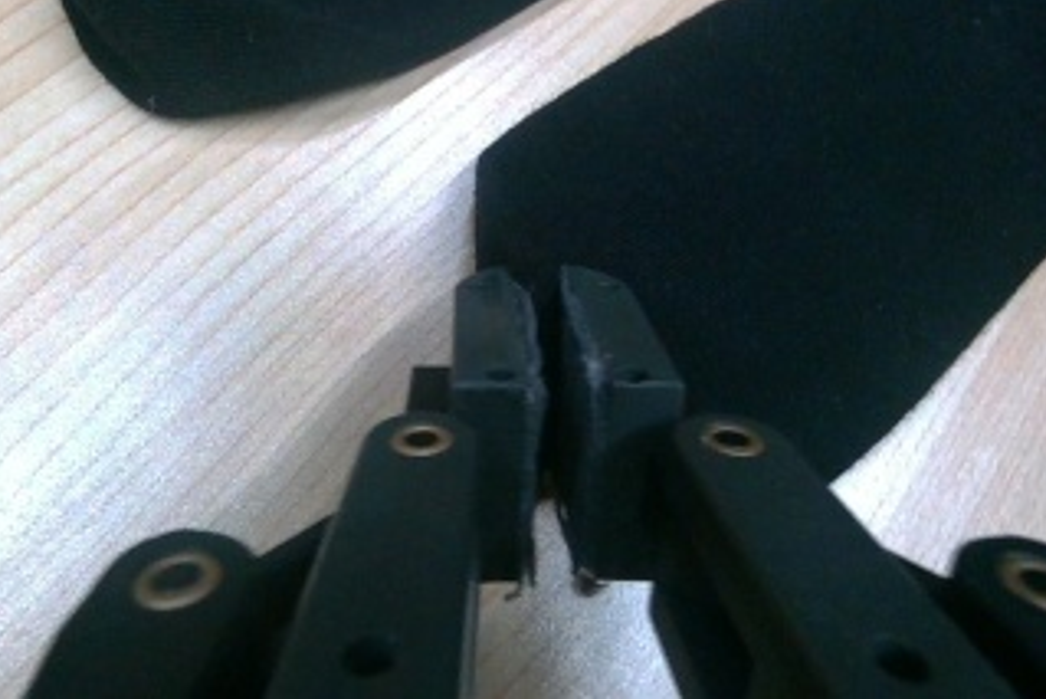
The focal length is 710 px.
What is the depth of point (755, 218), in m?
0.116
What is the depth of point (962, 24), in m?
0.149
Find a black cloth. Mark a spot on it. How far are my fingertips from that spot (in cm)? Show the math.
Where the fingertips would meet: at (529, 353), depth ≈ 11.4 cm
Black cloth: at (824, 169), depth ≈ 12.3 cm
Ahead = object depth − fingertip depth = 12.3 − 11.4 = 0.9 cm
Right of the fingertips ≈ 5.2 cm
Down from the fingertips ≈ -3.1 cm
Total distance = √(ahead² + right² + down²) = √(0.9² + 5.2² + (-3.1)²) = 6.1 cm
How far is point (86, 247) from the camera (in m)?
0.115
